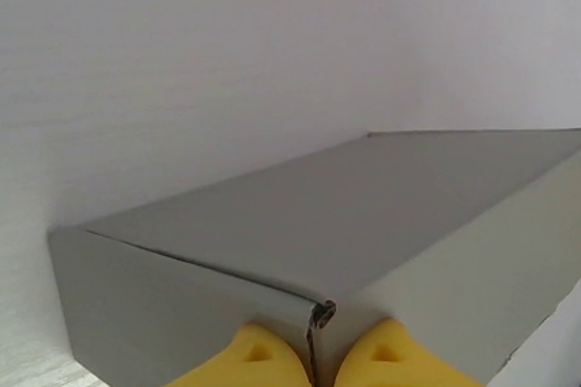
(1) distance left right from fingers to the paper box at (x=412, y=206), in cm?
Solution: Right by 2.4cm.
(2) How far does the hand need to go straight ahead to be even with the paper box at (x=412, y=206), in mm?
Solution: Approximately 39mm.
